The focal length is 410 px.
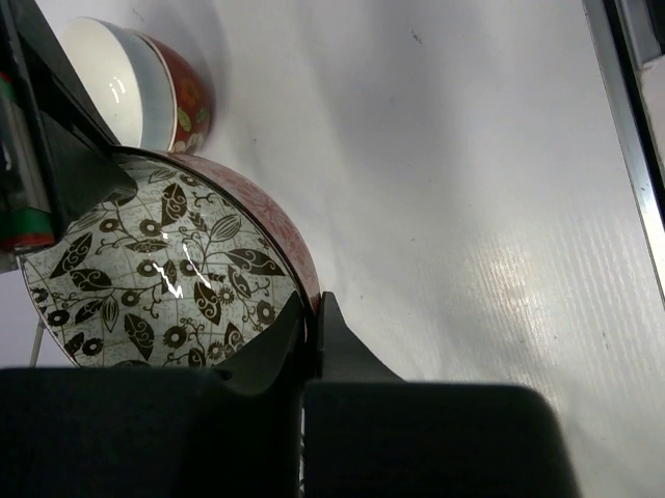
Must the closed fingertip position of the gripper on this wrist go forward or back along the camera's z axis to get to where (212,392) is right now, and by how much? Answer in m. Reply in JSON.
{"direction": "back", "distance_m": 0.111}

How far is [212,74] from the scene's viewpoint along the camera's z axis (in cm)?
35.9

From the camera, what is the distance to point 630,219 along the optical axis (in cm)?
23.4

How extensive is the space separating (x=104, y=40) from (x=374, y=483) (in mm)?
339

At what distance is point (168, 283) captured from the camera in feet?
0.62

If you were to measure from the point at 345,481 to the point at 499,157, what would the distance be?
26.7cm

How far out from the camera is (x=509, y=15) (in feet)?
0.78

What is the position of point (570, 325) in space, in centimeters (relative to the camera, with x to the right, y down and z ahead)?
(15.7, 4.8, 26.4)

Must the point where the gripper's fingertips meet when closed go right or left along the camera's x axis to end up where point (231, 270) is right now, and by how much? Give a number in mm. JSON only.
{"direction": "left", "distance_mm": 39}

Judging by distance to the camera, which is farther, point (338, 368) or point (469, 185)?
point (469, 185)

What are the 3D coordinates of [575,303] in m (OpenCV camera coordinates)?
(0.157, 0.033, 0.260)

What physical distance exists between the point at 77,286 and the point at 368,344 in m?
0.23

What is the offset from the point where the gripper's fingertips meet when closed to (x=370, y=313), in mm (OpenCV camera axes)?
(39, 34, 190)

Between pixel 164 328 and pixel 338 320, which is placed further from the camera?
pixel 164 328

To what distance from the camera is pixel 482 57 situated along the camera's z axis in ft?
0.82

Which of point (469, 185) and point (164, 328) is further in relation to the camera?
point (469, 185)

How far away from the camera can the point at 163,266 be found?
0.19 m

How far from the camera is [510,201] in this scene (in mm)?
264

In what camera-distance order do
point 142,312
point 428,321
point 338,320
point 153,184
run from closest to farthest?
point 338,320 < point 153,184 < point 142,312 < point 428,321

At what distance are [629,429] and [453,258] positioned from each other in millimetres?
156

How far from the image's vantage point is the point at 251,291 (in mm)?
183

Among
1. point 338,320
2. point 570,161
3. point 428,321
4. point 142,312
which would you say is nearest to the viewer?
point 338,320

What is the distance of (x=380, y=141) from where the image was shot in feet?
0.98

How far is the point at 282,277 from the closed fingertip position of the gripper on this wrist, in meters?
0.03

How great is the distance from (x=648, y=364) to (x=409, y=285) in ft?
0.51

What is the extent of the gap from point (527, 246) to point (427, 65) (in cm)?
13.7

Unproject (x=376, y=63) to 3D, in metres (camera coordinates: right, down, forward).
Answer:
(0.032, -0.132, 0.285)
